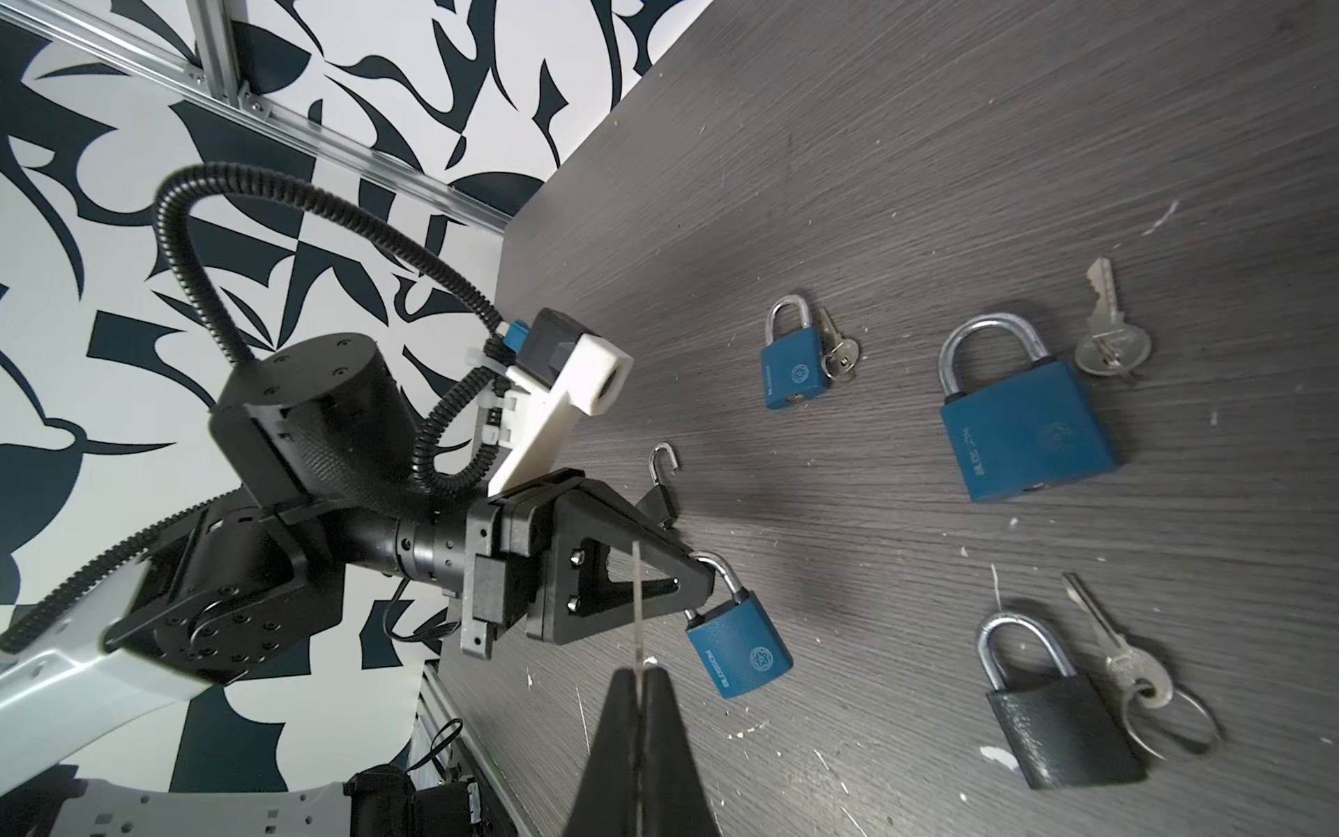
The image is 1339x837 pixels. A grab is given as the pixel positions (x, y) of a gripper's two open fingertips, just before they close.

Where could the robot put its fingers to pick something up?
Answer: [[757, 366], [845, 328]]

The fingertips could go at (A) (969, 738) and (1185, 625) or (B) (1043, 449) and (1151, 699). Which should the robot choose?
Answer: A

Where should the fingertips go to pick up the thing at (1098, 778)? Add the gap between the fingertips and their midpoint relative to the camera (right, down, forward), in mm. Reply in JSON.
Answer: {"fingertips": [[999, 576], [1133, 827]], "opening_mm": 72, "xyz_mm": [146, 86, 162]}

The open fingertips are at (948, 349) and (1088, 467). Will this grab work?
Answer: No

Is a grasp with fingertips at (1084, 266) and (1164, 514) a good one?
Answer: No

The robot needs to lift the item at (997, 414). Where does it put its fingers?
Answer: [[925, 433], [1119, 360]]

